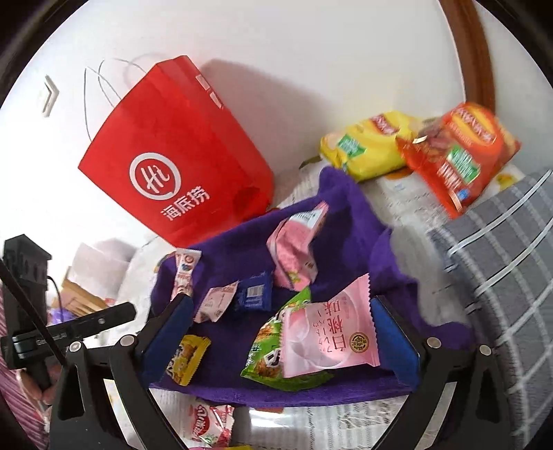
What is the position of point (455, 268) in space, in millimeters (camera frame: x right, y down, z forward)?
(144, 27, 130)

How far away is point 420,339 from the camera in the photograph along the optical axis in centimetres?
6.4

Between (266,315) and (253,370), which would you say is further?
(266,315)

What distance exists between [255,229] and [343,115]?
250mm

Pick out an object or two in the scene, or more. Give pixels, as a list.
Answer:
- pink packet (328, 335)

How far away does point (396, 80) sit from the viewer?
258 mm

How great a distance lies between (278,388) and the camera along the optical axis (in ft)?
0.403

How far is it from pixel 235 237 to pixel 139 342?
0.226 meters

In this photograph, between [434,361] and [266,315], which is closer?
[434,361]

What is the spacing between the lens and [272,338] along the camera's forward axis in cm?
14.5

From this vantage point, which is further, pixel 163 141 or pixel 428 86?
pixel 428 86

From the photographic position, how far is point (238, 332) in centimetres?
21.5

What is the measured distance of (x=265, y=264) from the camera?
25.9 cm

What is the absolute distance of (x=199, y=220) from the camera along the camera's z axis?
13.02 inches

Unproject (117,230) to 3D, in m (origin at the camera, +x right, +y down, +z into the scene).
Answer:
(-0.483, -0.017, 0.493)

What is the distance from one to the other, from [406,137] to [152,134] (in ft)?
1.031

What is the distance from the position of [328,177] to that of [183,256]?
231 mm

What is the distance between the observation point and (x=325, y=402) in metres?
0.113
